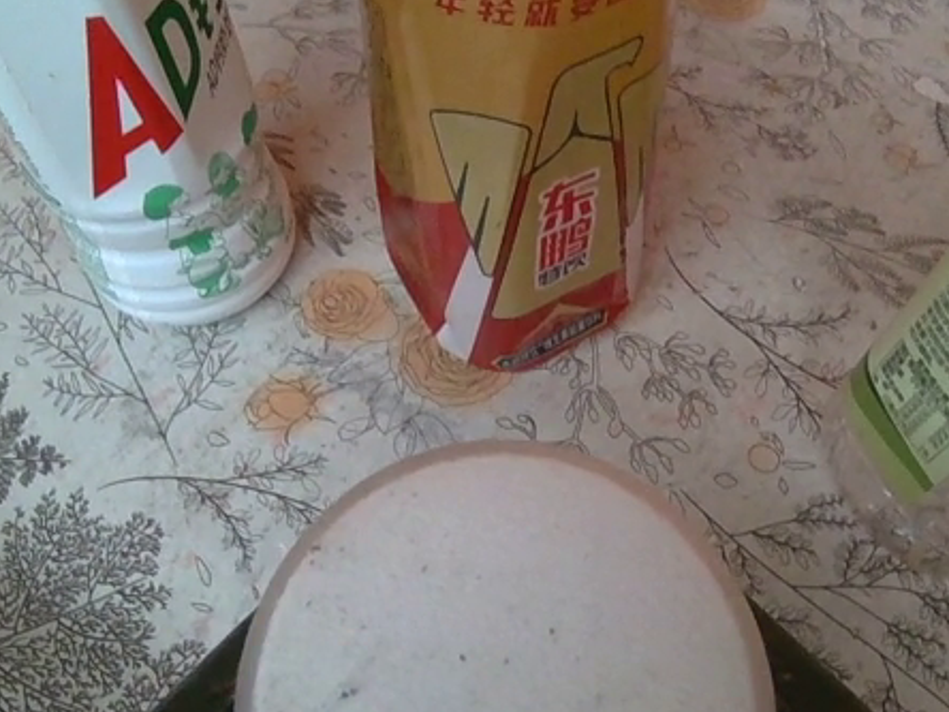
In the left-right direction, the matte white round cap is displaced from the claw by 1 mm right.
